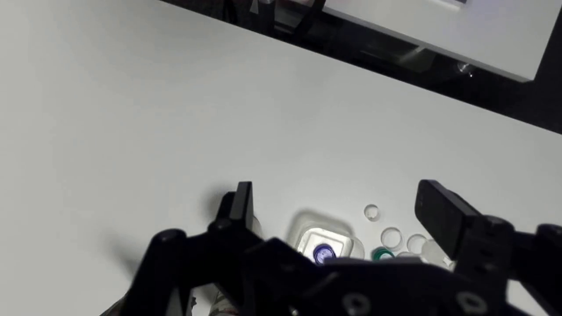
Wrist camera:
### Which of the spot at pixel (480, 256) and the spot at pixel (191, 83) is the camera farther from?
The spot at pixel (191, 83).

### Give me the range from the camera to the spot at pixel (75, 166). Write numbers in words.
Fifty-four centimetres.

### Any idea how far the spot at pixel (378, 166) is from the spot at pixel (191, 83)? Write numbers in words.
Thirty-eight centimetres.

### Tell me the distance between the camera and the spot at pixel (378, 166). Write numbers in words.
Fifty-six centimetres.

### distance camera the spot at pixel (260, 177)
Write numbers in words.
Fifty-five centimetres.

### Can you tell how far the spot at pixel (148, 59) is from the camera? Write numbers in words.
Fifty-four centimetres.

